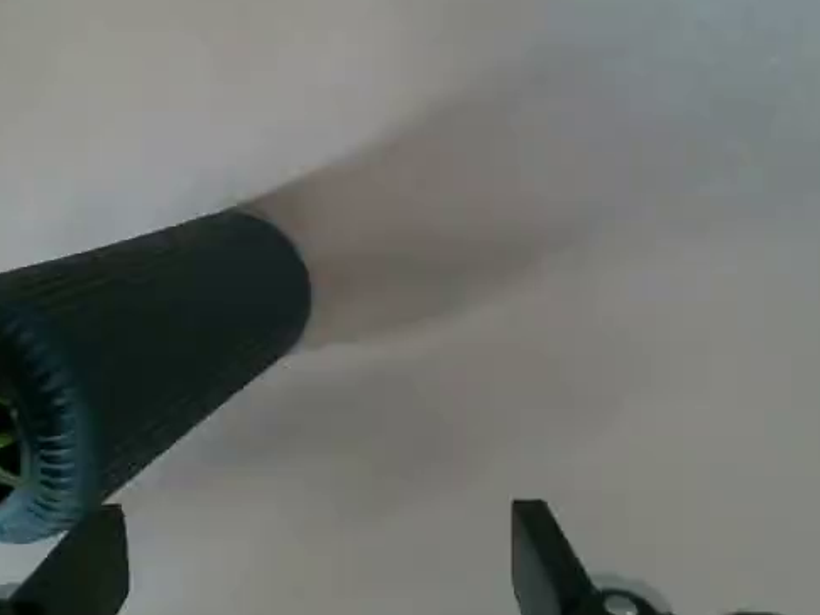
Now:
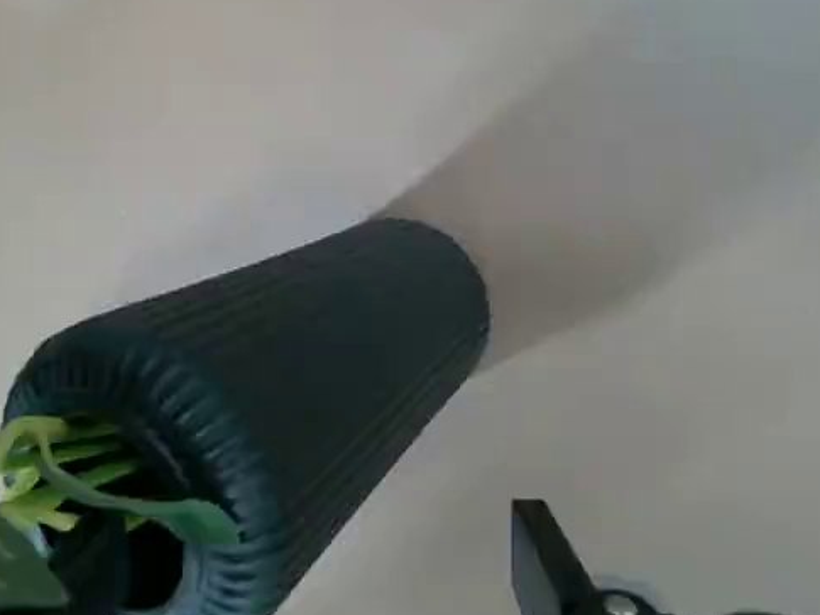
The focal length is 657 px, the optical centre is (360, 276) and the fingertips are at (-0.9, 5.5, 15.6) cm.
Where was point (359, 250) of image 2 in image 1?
[200, 244]
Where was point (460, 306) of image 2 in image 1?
[283, 301]
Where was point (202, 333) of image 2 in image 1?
[52, 305]
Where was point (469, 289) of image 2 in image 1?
[295, 287]
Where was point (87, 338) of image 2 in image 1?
out of view
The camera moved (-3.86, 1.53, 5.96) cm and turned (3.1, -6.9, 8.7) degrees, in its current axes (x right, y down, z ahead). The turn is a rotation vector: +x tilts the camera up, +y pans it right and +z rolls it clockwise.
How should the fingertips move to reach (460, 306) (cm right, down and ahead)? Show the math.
Match in image 1: (283, 301)
Lens distortion: small
With the camera's turn undone = (283, 301) rotated by (-3.1, 6.9, -8.7) degrees = (369, 342)
Parallax in x = 369 - 460 = -91 px
Pixels from centre = 369 - 360 = 9 px
Depth = (focal length * move right - pixels from centre * move ahead) / parallax = (657 * (-3.86) - 9 * 5.96) / (-91) = (-2536.02 - 53.64) / (-91) = -2589.66 / (-91) = 28.5 cm
Right of the camera = (x - centre x) * depth / focal length = (460 - 360) * 28.5 / 657 = 4.3 cm
Down from the camera = (y - centre y) * depth / focal length = (306 - 276) * 28.5 / 657 = 1.3 cm
Offset = (right, down, depth) - fingertips = (4.3, 1.3, 28.5) - (-0.9, 5.5, 15.6) = (5.2, -4.2, 12.9) cm
Between the fingers? no
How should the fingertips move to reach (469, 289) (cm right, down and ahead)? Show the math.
Match in image 1: (295, 287)
Lens distortion: small
With the camera's turn undone = (295, 287) rotated by (-3.1, 6.9, -8.7) degrees = (379, 326)
Parallax in x = 379 - 469 = -90 px
Pixels from centre = 379 - 360 = 19 px
Depth = (focal length * move right - pixels from centre * move ahead) / parallax = (657 * (-3.86) - 19 * 5.96) / (-90) = (-2536.02 - 113.24) / (-90) = -2649.26 / (-90) = 29.4 cm
Right of the camera = (x - centre x) * depth / focal length = (469 - 360) * 29.4 / 657 = 4.9 cm
Down from the camera = (y - centre y) * depth / focal length = (289 - 276) * 29.4 / 657 = 0.6 cm
Offset = (right, down, depth) - fingertips = (4.9, 0.6, 29.4) - (-0.9, 5.5, 15.6) = (5.8, -4.9, 13.8) cm
Between the fingers? no
